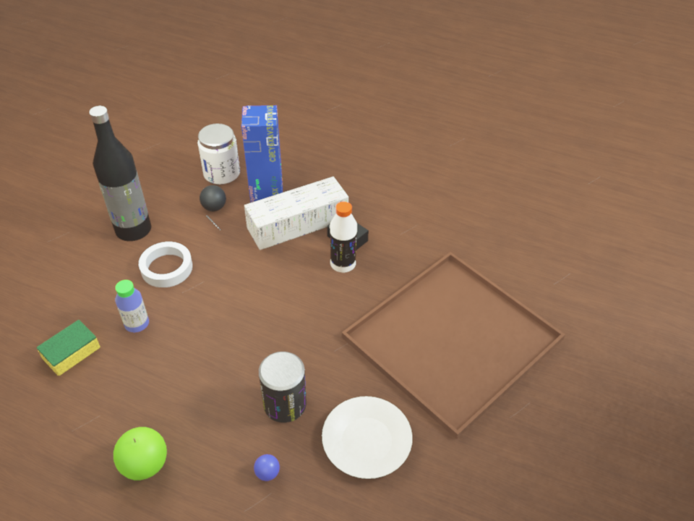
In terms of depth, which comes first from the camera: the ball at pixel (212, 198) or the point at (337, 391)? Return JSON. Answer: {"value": "point at (337, 391)"}
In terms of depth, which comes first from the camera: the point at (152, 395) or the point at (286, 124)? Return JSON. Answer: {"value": "point at (152, 395)"}
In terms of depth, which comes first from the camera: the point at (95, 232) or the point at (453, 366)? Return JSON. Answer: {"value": "point at (453, 366)"}
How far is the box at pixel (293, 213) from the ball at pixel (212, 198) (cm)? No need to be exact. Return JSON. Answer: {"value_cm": 19}
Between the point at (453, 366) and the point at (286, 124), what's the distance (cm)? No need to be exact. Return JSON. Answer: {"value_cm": 79}
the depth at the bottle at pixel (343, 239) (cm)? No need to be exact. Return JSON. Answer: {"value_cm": 135}
